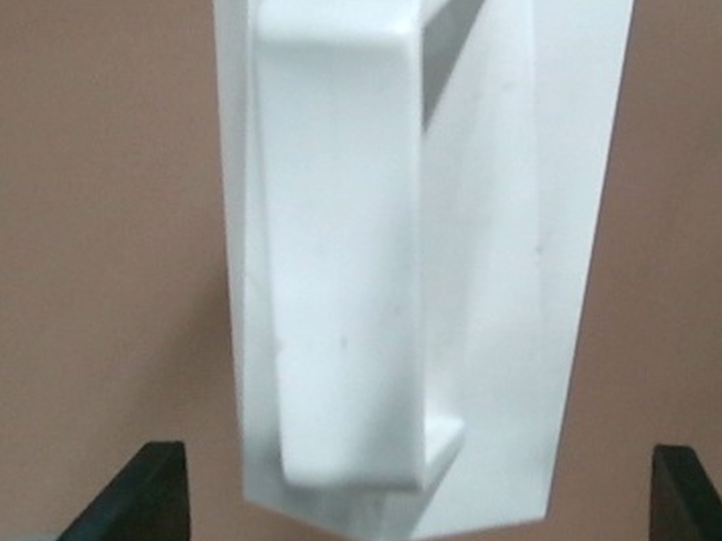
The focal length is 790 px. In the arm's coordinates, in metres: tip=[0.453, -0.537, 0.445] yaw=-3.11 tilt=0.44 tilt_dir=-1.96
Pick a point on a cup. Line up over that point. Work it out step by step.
Cup: pixel (422, 206)
Spot straight below the gripper: (418, 491)
Gap right in the picture ≈ -0.003 m
Gap up in the picture ≈ 0.052 m
Picture right, in the arm's axes = (cos(yaw), sin(yaw)) = (cos(-3.11), sin(-3.11)) = (-1.000, -0.032)
Picture up, in the arm's axes = (-sin(yaw), cos(yaw)) = (0.032, -1.000)
Move = gap right · picture right + gap up · picture up = -0.003 · (-1.000, -0.032) + 0.052 · (0.032, -1.000) = (0.005, -0.052) m
Goal = tip + move = (0.453, -0.537) + (0.005, -0.052) = (0.458, -0.589) m
Length of the move = √(0.005² + (-0.052)²) = 0.052 m
Lined up already (within 0.02 m)? 0.052 ≥ 0.02, so no
